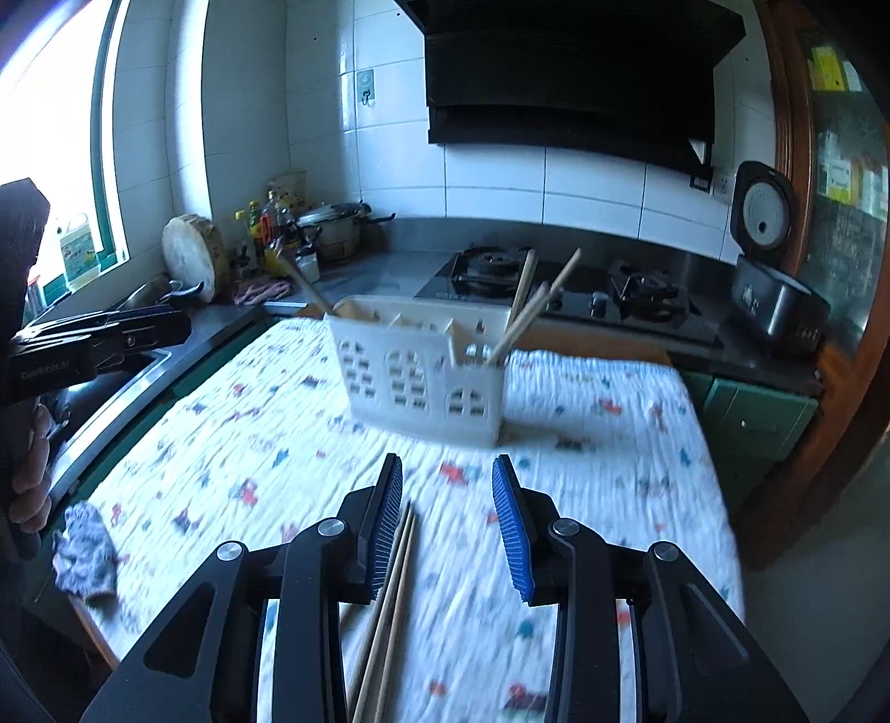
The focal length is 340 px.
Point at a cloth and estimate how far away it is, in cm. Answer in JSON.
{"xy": [261, 455], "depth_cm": 36.8}
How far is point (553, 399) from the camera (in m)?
0.45
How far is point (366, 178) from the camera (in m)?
1.07
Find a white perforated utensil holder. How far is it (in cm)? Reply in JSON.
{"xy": [409, 357], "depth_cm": 33.2}
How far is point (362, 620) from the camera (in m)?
0.22
